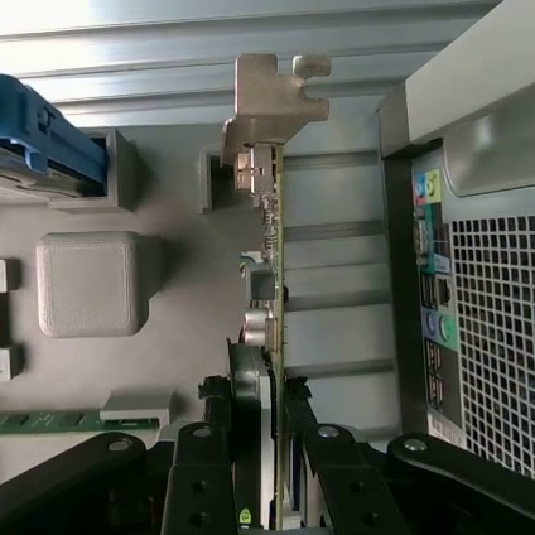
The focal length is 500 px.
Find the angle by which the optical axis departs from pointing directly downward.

6°

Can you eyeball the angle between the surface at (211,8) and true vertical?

90°

